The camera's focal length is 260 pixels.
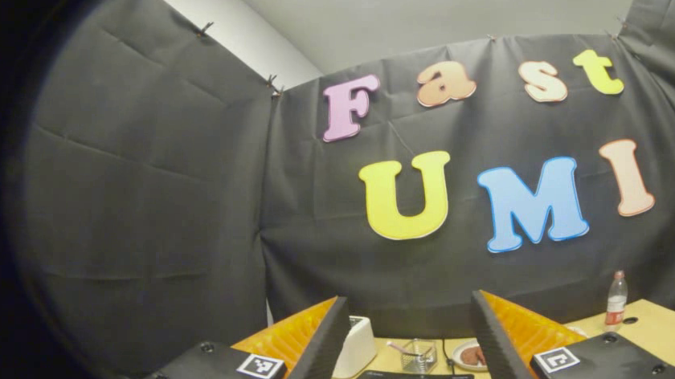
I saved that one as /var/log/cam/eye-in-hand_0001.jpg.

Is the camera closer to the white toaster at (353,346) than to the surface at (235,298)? yes
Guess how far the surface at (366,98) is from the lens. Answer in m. About 1.144 meters.
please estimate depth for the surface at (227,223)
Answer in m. 0.984 meters from the camera.
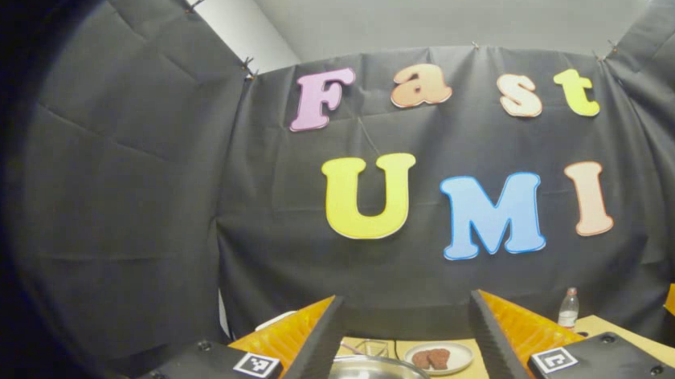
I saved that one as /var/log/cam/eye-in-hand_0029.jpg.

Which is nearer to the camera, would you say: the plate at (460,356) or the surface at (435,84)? I'd say the plate at (460,356).
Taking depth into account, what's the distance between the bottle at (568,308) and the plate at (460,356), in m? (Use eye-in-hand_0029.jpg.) roughly 0.383 meters
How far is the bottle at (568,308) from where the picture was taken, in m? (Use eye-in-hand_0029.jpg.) Somewhere near 0.458 meters.
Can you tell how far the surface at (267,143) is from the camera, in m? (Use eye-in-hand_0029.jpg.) I'd say 1.141 meters.
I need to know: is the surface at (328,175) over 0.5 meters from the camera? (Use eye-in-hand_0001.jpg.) yes
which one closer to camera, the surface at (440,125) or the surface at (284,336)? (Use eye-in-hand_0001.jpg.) The surface at (284,336) sits closer.
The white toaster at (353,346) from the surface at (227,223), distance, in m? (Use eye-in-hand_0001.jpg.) Close to 0.700 meters.
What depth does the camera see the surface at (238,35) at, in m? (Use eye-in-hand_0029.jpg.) 1.717 meters from the camera.
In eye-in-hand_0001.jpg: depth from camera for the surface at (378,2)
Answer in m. Roughly 1.818 meters.
